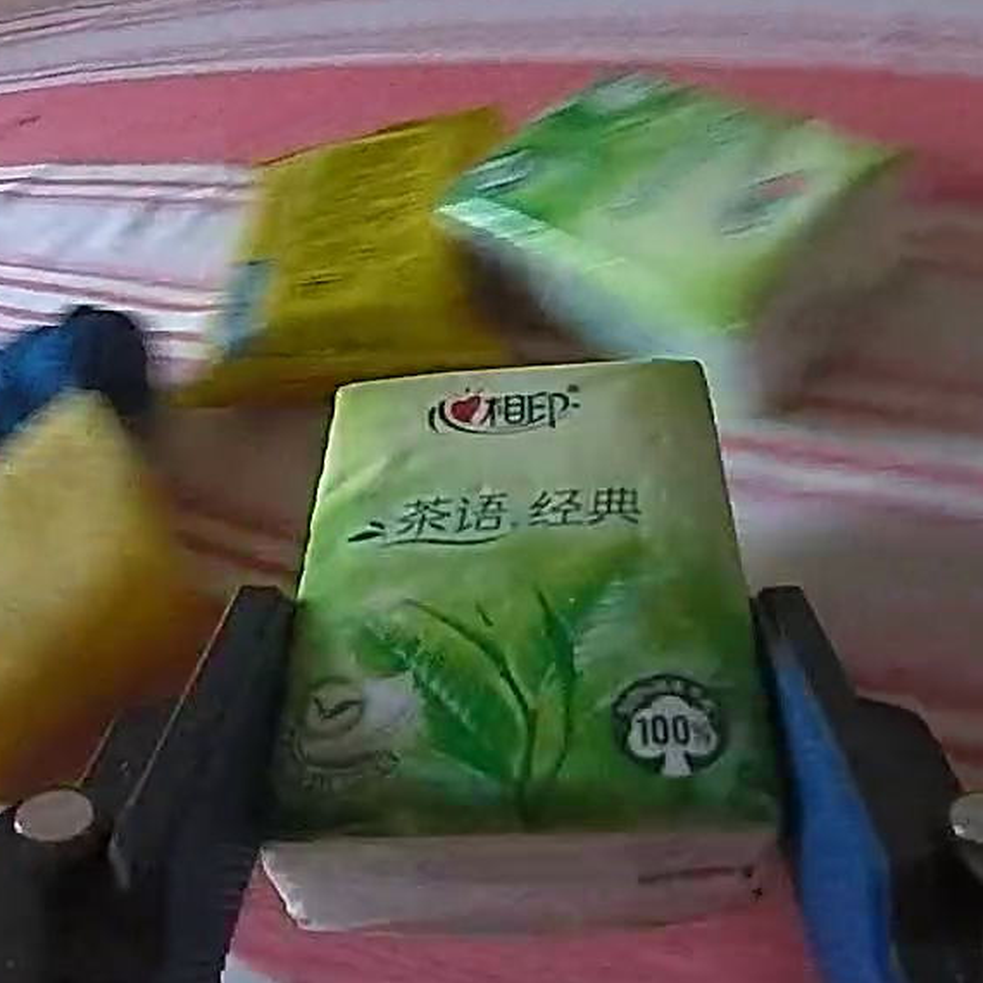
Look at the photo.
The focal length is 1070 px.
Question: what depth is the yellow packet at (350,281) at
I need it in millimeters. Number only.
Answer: 202

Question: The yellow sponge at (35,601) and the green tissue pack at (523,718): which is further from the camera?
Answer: yellow sponge

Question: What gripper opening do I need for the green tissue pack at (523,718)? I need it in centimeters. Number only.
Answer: 4.7

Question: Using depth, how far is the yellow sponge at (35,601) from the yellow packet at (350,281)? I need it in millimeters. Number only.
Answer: 83

